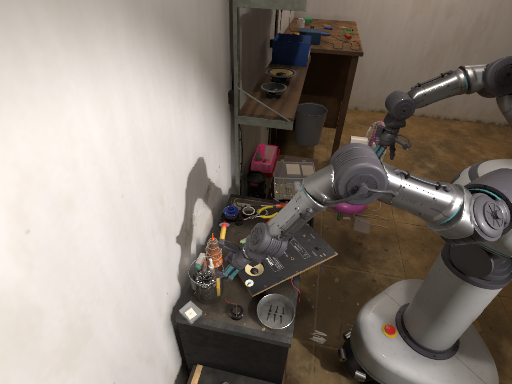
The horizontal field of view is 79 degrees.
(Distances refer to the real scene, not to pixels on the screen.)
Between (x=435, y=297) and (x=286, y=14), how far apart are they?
2.05 meters

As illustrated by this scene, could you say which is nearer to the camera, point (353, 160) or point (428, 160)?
point (353, 160)

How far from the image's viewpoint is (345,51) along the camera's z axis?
177.2 centimetres

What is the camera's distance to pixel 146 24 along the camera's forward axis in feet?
1.68

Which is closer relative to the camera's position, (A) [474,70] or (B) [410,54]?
(A) [474,70]

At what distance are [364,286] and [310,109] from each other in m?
1.50

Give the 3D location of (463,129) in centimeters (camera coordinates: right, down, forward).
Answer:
(184.3, -55.5, 273.4)

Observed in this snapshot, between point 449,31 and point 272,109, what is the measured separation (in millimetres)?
2309

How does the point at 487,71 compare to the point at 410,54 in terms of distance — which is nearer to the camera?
the point at 487,71

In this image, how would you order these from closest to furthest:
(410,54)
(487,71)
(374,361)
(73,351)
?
(73,351), (487,71), (374,361), (410,54)

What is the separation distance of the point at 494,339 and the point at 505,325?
0.337 feet

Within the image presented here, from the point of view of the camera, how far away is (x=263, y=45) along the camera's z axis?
151.9 cm

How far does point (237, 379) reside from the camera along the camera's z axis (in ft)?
2.98

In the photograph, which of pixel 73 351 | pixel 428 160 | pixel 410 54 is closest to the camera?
pixel 73 351

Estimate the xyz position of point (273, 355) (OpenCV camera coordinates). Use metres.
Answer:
(0.046, 0.432, 0.813)

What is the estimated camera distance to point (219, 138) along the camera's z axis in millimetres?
1024

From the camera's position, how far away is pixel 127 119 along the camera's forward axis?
1.645ft

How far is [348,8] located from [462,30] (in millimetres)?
916

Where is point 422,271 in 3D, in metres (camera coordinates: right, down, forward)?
(0.805, 0.385, 1.489)

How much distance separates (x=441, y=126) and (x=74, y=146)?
3.09 metres

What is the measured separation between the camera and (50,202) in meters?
0.37

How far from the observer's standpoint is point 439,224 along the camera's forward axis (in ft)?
1.81

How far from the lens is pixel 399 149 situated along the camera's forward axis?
95.27 inches
